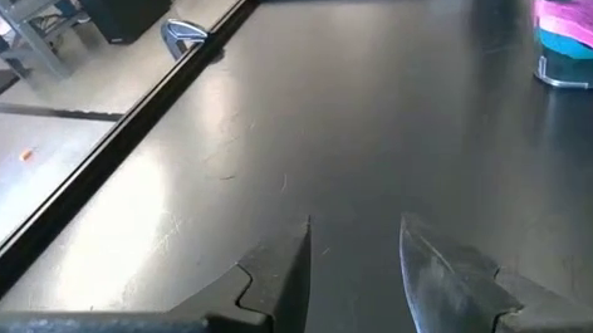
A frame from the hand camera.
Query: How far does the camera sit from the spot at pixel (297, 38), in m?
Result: 0.550
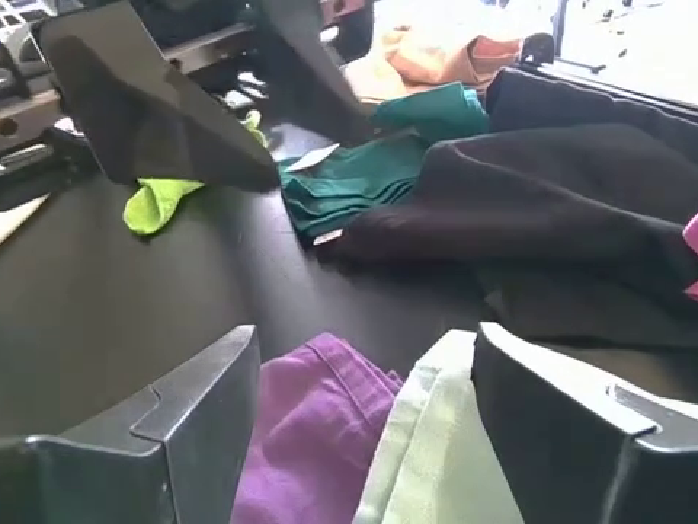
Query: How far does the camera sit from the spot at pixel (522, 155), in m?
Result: 0.325
